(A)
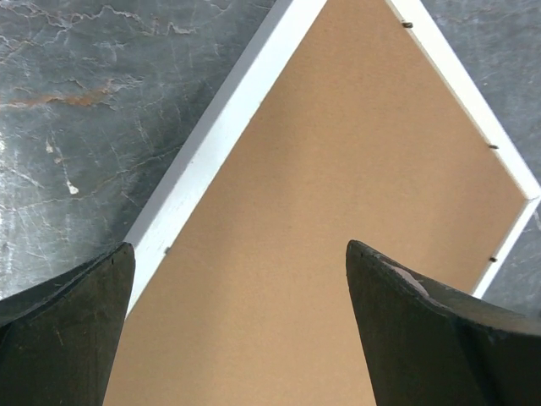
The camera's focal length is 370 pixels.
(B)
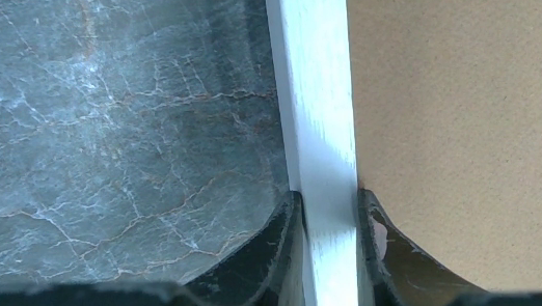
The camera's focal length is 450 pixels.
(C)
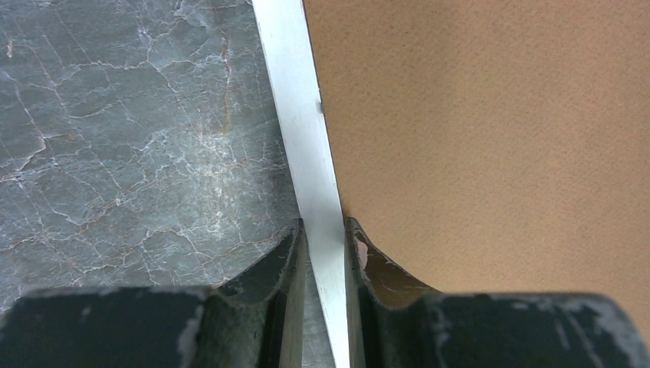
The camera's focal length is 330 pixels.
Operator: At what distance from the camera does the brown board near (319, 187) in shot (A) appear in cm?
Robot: 26.2 cm
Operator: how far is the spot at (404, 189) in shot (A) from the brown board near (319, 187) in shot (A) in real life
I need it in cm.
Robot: 8.6 cm
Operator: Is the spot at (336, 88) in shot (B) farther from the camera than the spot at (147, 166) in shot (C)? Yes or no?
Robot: no
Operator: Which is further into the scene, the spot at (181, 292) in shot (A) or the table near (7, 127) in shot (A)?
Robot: the spot at (181, 292) in shot (A)
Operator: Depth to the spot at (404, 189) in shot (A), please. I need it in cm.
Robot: 30.6 cm
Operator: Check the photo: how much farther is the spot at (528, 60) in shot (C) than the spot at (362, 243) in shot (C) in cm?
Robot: 3.6 cm
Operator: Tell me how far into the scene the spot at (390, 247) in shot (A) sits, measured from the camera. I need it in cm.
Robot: 31.2 cm
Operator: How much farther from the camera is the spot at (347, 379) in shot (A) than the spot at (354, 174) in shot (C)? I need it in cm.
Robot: 17.3 cm
